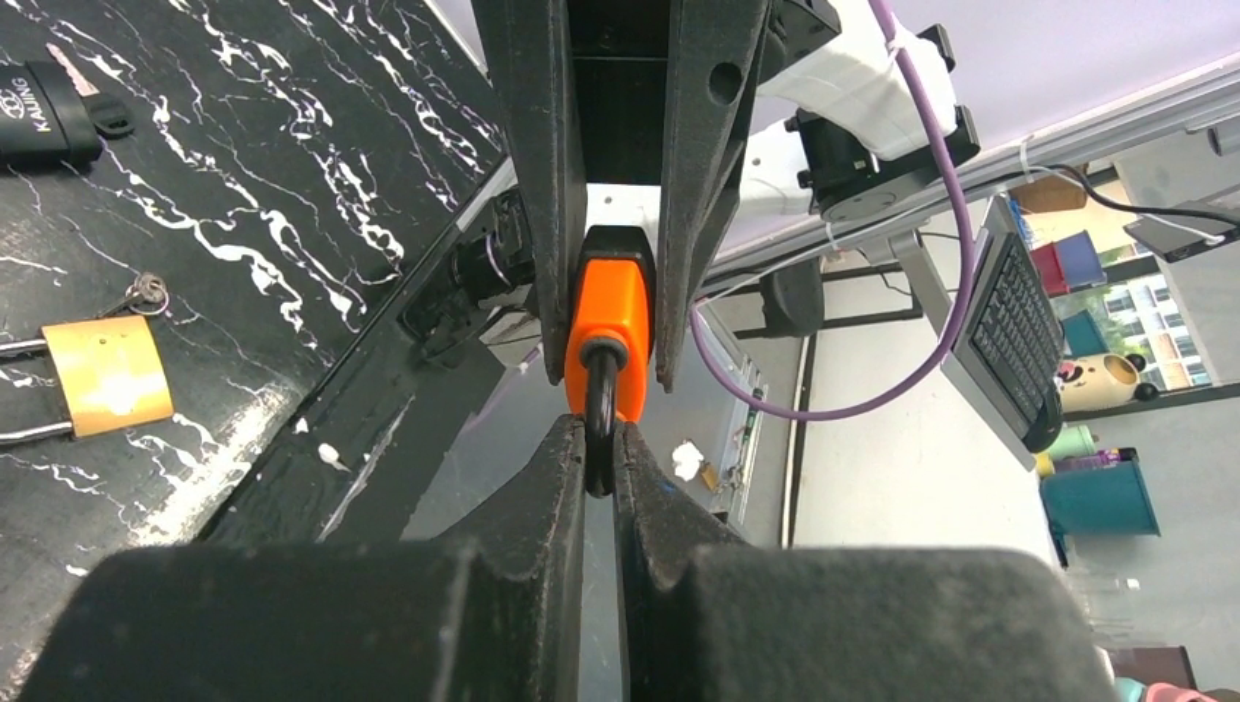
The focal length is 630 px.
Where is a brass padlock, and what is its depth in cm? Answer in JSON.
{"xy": [101, 350], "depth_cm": 36.6}
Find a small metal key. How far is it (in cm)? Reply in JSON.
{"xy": [106, 108], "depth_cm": 40.7}
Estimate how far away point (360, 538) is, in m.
0.474
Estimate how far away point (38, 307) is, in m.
0.361
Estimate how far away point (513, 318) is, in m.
0.655
